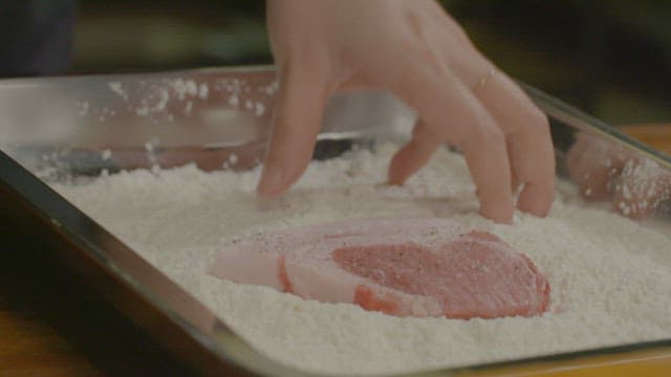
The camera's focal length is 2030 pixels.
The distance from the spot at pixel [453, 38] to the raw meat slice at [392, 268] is 0.189 metres.
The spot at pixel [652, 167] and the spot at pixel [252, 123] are 0.234 metres apart.
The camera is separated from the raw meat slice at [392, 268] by 0.831 metres.
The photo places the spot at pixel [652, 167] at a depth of 0.994 metres.
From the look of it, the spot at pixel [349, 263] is 0.835 metres from the camera.
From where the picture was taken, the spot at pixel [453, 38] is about 0.984 metres away.
